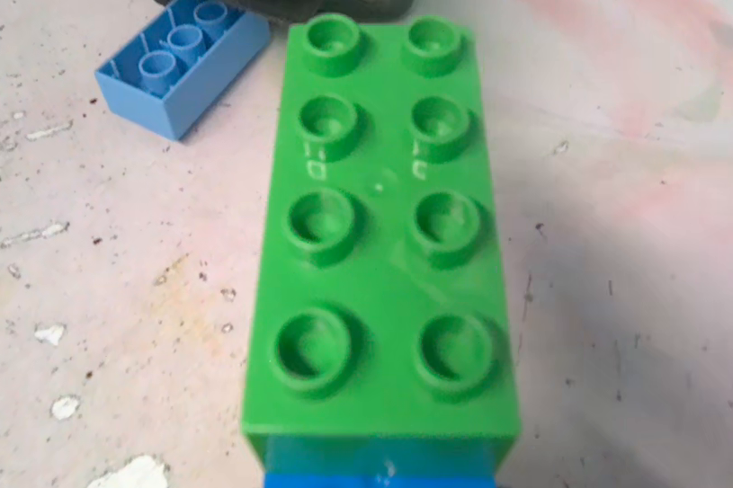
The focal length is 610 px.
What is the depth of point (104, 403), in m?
0.17
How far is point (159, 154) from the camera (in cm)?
23.0
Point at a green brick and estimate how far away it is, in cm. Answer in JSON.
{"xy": [380, 373], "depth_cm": 7.2}
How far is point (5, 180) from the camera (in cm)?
22.2
